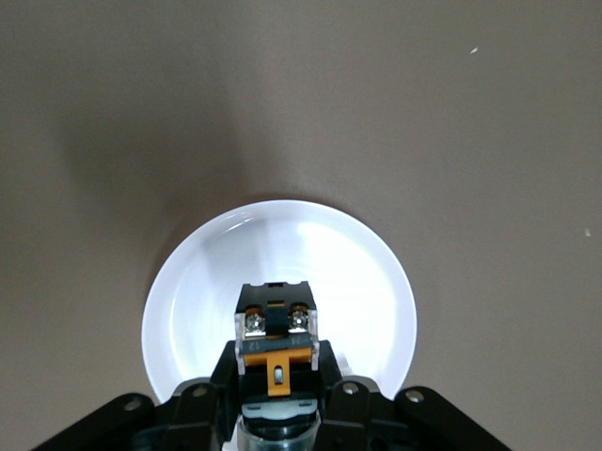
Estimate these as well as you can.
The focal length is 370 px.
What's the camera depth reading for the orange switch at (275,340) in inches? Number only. 5.0
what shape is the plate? Round
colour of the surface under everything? Grey-brown
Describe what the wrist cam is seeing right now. A shiny white plate sits on a plain grey-brown surface, with a bright reflection on it. A small black device with an orange part and metal screws is in front of the plate, between the black gripper arms at the bottom of the frame. A soft shadow falls on the surface to the upper left, and a couple of tiny white specks show on the right.
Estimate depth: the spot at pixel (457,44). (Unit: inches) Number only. 9.8
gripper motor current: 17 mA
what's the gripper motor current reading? 17 mA
